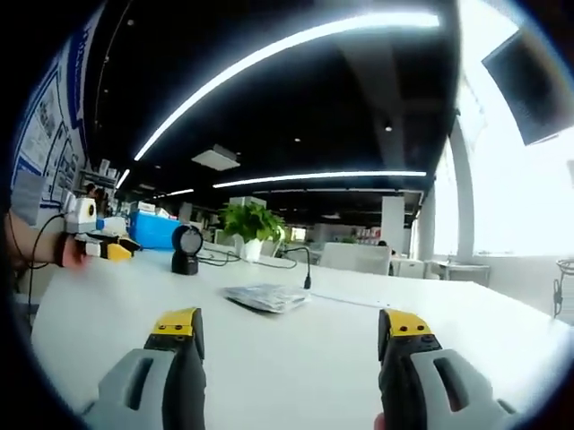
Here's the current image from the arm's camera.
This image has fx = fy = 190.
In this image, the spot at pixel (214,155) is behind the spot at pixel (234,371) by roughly 362 cm.
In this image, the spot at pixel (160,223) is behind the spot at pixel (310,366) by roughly 49 cm.
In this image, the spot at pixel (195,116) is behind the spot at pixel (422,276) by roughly 41 cm.
